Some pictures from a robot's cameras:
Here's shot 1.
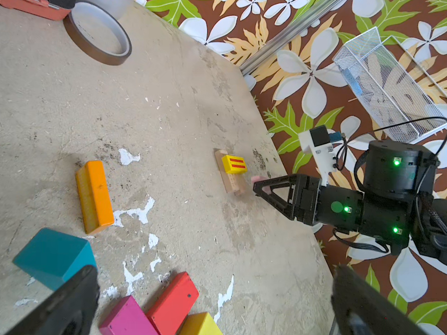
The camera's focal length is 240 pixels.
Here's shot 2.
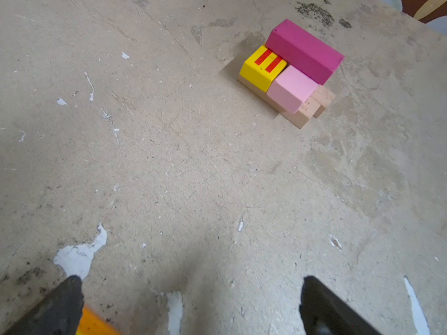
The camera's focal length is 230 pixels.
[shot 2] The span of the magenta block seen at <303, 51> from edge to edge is 3.1 cm.
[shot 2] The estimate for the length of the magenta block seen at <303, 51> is 5.9 cm.
